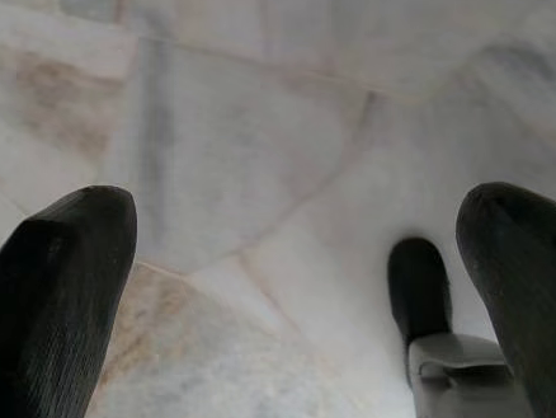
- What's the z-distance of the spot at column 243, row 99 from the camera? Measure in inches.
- roughly 28.1 inches
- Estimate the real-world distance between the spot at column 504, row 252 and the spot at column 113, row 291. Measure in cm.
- roughly 6.6 centimeters
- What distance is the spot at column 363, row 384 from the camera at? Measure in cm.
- roughly 68.1 centimeters
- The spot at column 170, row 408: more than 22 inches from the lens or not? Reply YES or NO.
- YES
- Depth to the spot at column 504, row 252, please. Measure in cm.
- roughly 8.6 centimeters
